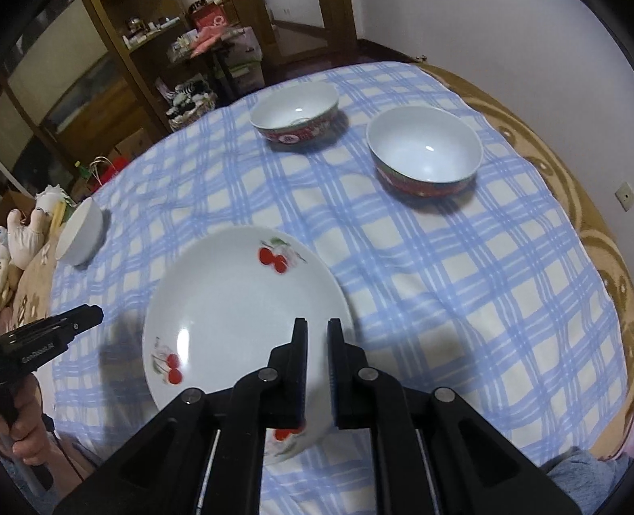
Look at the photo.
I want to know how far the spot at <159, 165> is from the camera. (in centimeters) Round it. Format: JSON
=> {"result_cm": 36}
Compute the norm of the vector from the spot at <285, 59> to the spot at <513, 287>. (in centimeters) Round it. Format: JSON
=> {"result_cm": 209}
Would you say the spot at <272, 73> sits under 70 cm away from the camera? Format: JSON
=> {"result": false}
